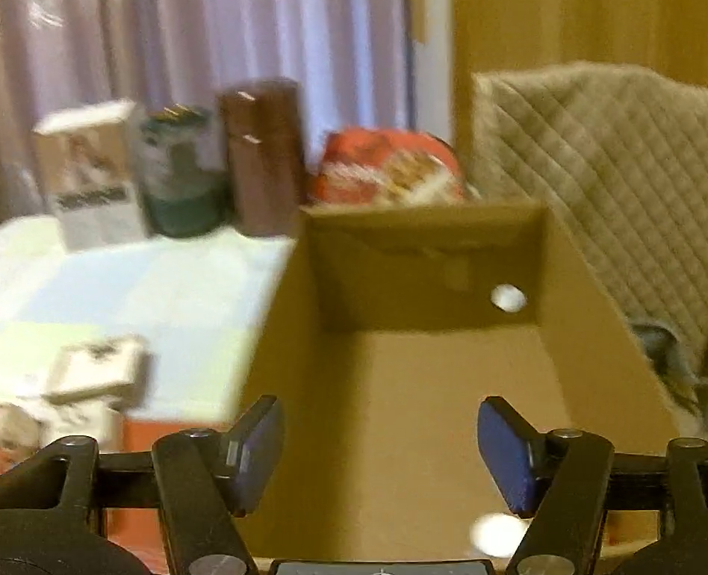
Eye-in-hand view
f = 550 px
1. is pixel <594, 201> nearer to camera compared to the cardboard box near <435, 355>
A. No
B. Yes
A
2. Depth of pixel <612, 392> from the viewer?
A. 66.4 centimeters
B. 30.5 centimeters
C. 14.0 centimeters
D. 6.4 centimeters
B
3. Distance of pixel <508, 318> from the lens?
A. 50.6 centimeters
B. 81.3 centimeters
A
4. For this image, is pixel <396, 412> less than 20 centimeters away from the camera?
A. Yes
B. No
B
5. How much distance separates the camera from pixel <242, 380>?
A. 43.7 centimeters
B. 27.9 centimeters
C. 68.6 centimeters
B
